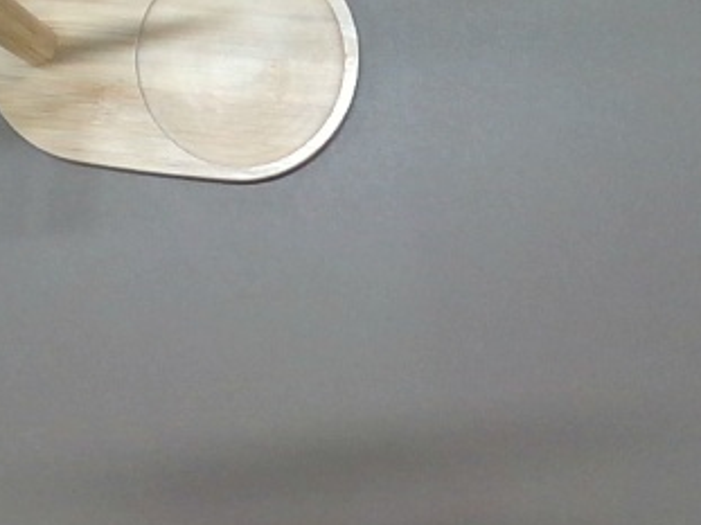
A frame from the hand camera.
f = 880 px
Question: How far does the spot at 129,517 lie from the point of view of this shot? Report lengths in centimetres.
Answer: 52.3

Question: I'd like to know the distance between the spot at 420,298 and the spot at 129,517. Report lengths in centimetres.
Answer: 22.4

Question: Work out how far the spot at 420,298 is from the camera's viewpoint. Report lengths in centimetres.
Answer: 52.4

